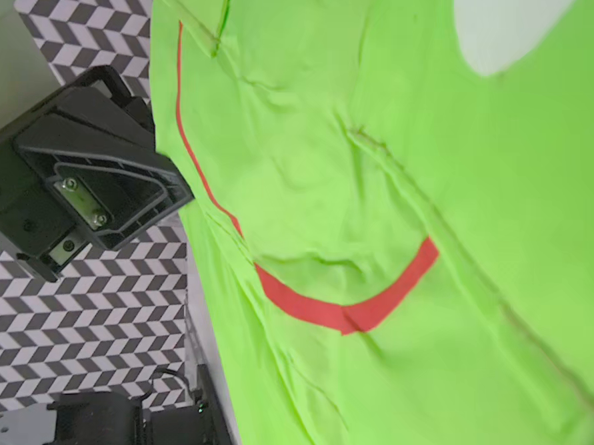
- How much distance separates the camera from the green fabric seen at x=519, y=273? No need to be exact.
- 0.05 meters
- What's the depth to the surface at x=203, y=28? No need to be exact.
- 0.18 meters
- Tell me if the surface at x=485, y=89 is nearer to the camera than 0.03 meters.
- no
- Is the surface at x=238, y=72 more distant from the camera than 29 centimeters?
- no
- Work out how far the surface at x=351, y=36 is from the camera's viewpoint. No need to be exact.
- 0.10 meters
